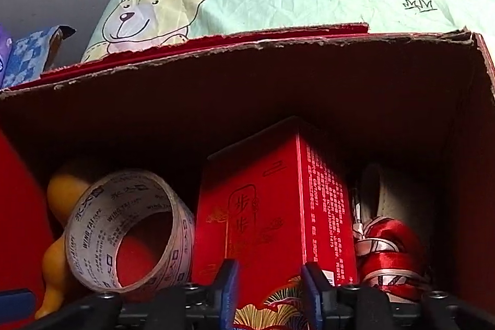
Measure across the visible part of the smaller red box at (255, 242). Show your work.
Real span ≈ 8.8 cm
Endpoints: (195, 241), (353, 246)
Span in pixels = √((353 − 195)² + (246 − 241)²) = 158 px
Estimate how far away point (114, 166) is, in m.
0.256
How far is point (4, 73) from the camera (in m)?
0.463
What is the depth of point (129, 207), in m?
0.262
